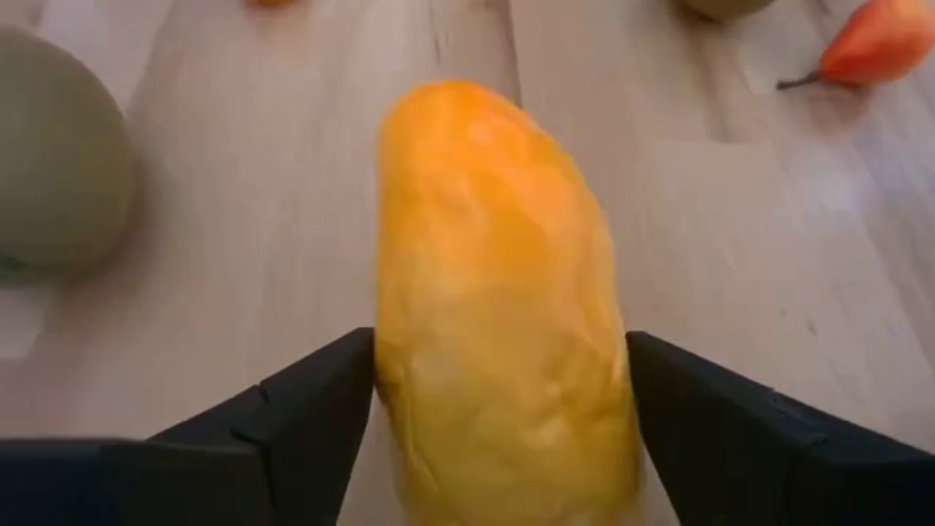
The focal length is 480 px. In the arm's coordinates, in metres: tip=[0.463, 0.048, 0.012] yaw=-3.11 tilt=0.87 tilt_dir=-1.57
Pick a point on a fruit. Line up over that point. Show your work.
Fruit: at (497, 292)
Spot straight below the gripper: (511, 347)
Gap right in the image ≈ -0.005 m
Gap up in the image ≈ 0.003 m
Image right, in the arm's axes = (cos(yaw), sin(yaw)) = (cos(-3.11), sin(-3.11)) = (-1.000, -0.032)
Image up, in the arm's axes = (-sin(yaw), cos(yaw)) = (0.032, -1.000)
Move = gap right * image right + gap up * image up = -0.005 * (-1.000, -0.032) + 0.003 * (0.032, -1.000) = (0.005, -0.003) m
New position = tip + move = (0.463, 0.048) + (0.005, -0.003) = (0.468, 0.045) m
Length of the move = sqrt(0.005^2 + (-0.003)^2) = 0.006 m
Lined up to begin with (within 0.02 m)? 0.006 < 0.02, so yes
